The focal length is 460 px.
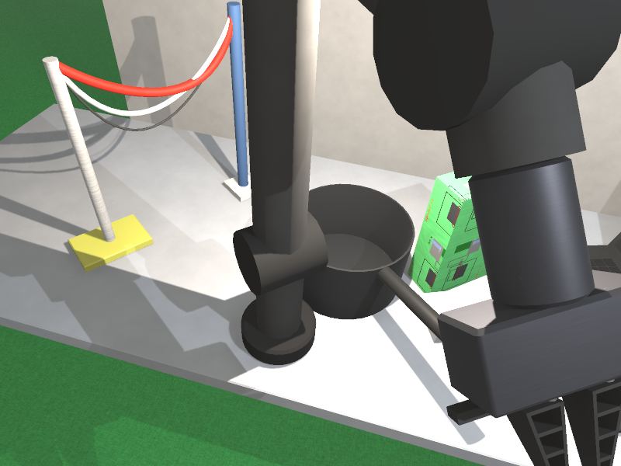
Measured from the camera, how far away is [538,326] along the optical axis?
22.5 centimetres

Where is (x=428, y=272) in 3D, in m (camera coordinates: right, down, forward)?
(0.189, 0.064, 0.743)

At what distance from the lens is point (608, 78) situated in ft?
3.454

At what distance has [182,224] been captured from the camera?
33.87 inches

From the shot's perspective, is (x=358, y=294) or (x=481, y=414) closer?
(x=481, y=414)

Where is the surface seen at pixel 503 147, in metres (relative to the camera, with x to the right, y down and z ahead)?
(0.091, -0.040, 0.218)

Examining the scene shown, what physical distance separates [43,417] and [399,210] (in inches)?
45.36

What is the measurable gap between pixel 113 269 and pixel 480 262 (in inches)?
23.98

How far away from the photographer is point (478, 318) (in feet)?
0.776

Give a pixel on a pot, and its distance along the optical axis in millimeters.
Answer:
(362,245), 841 millimeters

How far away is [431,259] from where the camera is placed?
0.726 metres

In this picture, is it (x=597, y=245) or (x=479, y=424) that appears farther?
(x=597, y=245)

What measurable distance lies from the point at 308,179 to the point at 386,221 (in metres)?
0.337

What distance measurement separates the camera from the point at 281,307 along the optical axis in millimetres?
602

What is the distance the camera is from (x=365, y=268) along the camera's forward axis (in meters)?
0.799

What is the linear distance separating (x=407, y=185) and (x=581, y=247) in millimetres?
771

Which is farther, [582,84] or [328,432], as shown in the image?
[328,432]

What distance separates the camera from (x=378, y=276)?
654mm
